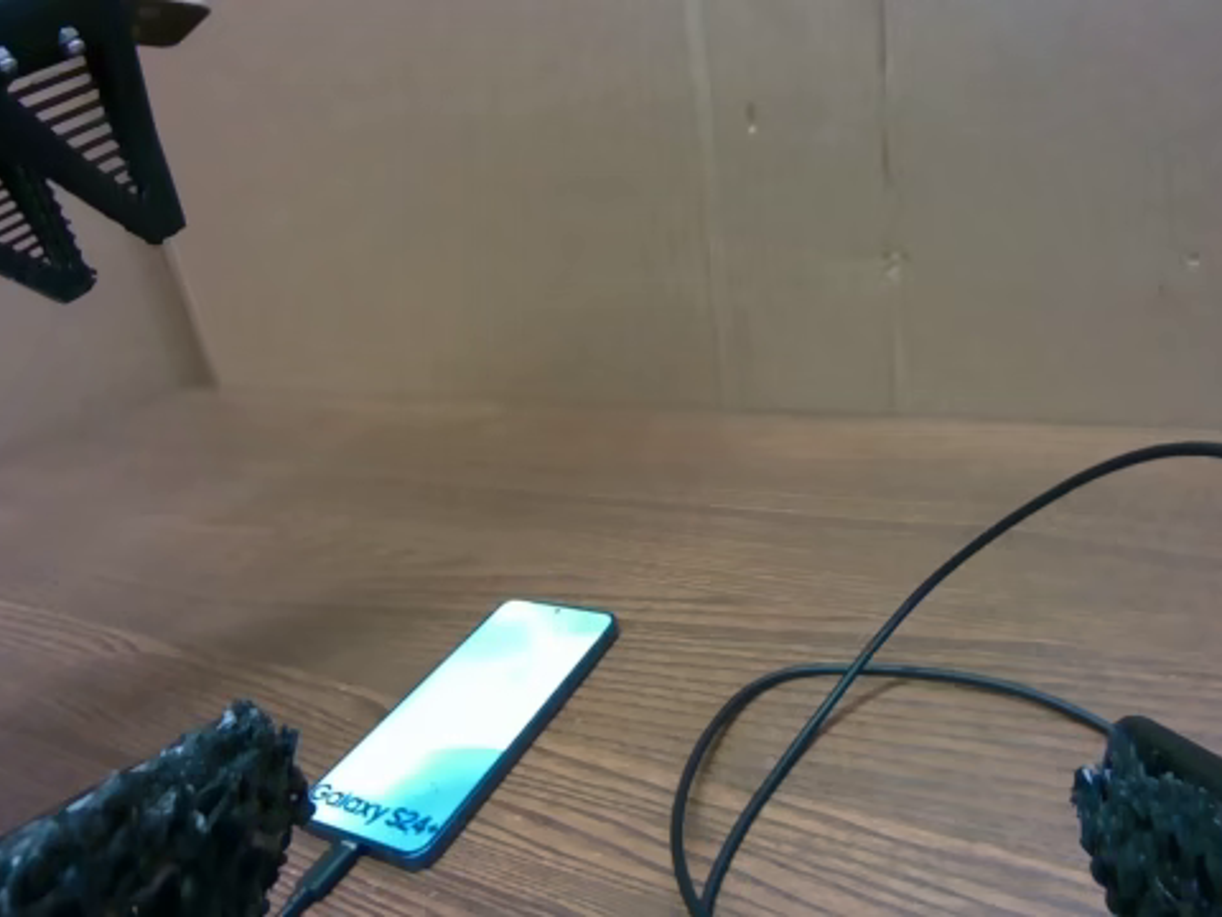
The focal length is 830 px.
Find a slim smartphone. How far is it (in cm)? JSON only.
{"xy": [400, 793], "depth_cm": 34.2}
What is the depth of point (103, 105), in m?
0.27
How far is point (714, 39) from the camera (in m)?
0.59
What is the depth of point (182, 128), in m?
0.86
